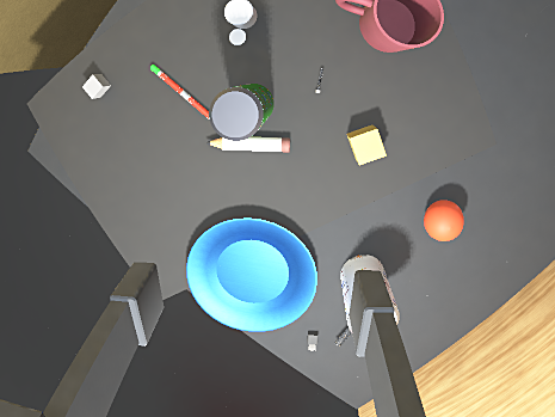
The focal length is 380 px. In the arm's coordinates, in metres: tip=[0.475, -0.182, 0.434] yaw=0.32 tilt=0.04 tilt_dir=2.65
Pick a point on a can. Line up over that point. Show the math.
Can: at (240, 111)
Going straight down, the gripper lands at: (293, 124)
Error right in the picture ≈ -0.046 m
Error up in the picture ≈ 0.030 m
Picture right, in the arm's axes = (cos(yaw), sin(yaw)) = (cos(0.32), sin(0.32)) = (0.949, 0.315)
Picture up, in the arm's axes = (-sin(yaw), cos(yaw)) = (-0.315, 0.949)
Move = error right × picture right + error up × picture up = -0.046 × (0.949, 0.315) + 0.030 × (-0.315, 0.949) = (-0.053, 0.014) m
New position = tip + move = (0.475, -0.182) + (-0.053, 0.014) = (0.422, -0.168) m
Distance to move = √((-0.053)² + 0.014²) = 0.055 m
Lined up to begin with (within 0.02 m)? 0.055 ≥ 0.02, so no
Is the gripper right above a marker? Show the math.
Marker: at (253, 143)
Going straight down, the gripper lands at: (293, 124)
Error right in the picture ≈ -0.049 m
Error up in the picture ≈ -0.024 m
Picture right, in the arm's axes = (cos(yaw), sin(yaw)) = (cos(0.32), sin(0.32)) = (0.949, 0.315)
Picture up, in the arm's axes = (-sin(yaw), cos(yaw)) = (-0.315, 0.949)
Move = error right × picture right + error up × picture up = -0.049 × (0.949, 0.315) + (-0.024) × (-0.315, 0.949) = (-0.039, -0.038) m
New position = tip + move = (0.475, -0.182) + (-0.039, -0.038) = (0.436, -0.220) m
Distance to move = √((-0.039)² + (-0.038)²) = 0.054 m
Lined up (within 0.02 m)? 0.054 ≥ 0.02, so no
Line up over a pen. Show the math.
Pen: at (180, 91)
Going straight down, the gripper lands at: (293, 124)
Error right in the picture ≈ -0.146 m
Error up in the picture ≈ 0.044 m
Picture right, in the arm's axes = (cos(yaw), sin(yaw)) = (cos(0.32), sin(0.32)) = (0.949, 0.315)
Picture up, in the arm's axes = (-sin(yaw), cos(yaw)) = (-0.315, 0.949)
Move = error right × picture right + error up × picture up = -0.146 × (0.949, 0.315) + 0.044 × (-0.315, 0.949) = (-0.152, -0.004) m
New position = tip + move = (0.475, -0.182) + (-0.152, -0.004) = (0.323, -0.186) m
Distance to move = √((-0.152)² + (-0.004)²) = 0.152 m
Lined up to begin with (within 0.02 m)? 0.152 ≥ 0.02, so no
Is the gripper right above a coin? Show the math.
Coin: at (238, 37)
Going straight down, the gripper lands at: (293, 124)
Error right in the picture ≈ -0.073 m
Error up in the picture ≈ 0.114 m
Picture right, in the arm's axes = (cos(yaw), sin(yaw)) = (cos(0.32), sin(0.32)) = (0.949, 0.315)
Picture up, in the arm's axes = (-sin(yaw), cos(yaw)) = (-0.315, 0.949)
Move = error right × picture right + error up × picture up = -0.073 × (0.949, 0.315) + 0.114 × (-0.315, 0.949) = (-0.105, 0.085) m
New position = tip + move = (0.475, -0.182) + (-0.105, 0.085) = (0.370, -0.097) m
Distance to move = √((-0.105)² + 0.085²) = 0.135 m
Lined up (within 0.02 m)? 0.135 ≥ 0.02, so no
